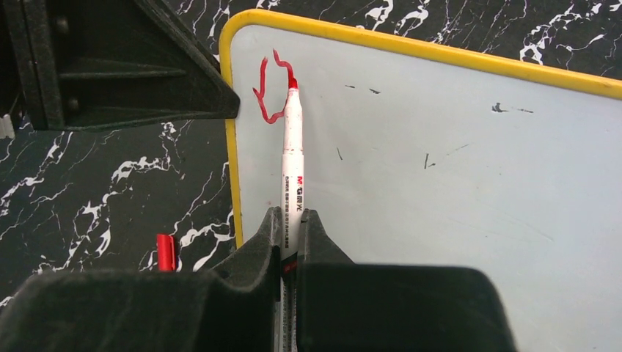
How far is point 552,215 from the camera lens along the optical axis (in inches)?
6.22

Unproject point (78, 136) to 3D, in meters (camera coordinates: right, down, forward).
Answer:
(-0.261, -0.048, 0.352)

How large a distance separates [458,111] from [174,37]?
4.93 inches

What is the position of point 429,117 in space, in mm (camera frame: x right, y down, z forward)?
(54, -28, 146)

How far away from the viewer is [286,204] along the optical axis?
13.6 centimetres

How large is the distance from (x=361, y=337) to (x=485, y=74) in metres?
0.131

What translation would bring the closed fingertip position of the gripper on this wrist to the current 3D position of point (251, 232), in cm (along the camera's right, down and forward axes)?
(-3.7, 2.2, 8.9)

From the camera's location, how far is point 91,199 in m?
0.331

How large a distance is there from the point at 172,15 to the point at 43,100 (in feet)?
0.211

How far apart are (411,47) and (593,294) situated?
0.587ft

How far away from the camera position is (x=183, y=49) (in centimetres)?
13.8

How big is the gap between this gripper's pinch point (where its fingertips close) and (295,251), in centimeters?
5.6

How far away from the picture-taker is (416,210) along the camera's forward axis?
0.597ft

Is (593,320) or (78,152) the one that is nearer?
(593,320)

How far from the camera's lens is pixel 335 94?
0.502 ft

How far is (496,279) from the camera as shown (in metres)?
0.197

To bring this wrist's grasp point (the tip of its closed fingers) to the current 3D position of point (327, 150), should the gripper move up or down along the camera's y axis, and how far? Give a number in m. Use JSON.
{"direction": "up", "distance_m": 0.033}

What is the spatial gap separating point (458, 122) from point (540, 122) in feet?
0.105

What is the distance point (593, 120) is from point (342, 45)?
10.6cm

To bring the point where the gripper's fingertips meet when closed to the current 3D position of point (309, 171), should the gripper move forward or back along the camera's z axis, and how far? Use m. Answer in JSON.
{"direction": "forward", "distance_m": 0.038}

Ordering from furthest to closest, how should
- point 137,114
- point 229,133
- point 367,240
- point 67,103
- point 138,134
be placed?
1. point 138,134
2. point 367,240
3. point 229,133
4. point 137,114
5. point 67,103

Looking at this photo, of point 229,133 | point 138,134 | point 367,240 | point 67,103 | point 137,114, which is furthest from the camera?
point 138,134

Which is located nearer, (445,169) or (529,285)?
(445,169)

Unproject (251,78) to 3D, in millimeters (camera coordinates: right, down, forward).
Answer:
(-30, -51, 160)

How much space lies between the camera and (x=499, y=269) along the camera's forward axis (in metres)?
0.191

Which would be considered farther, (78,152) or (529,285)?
(78,152)

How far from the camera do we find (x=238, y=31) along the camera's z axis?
14.7 centimetres
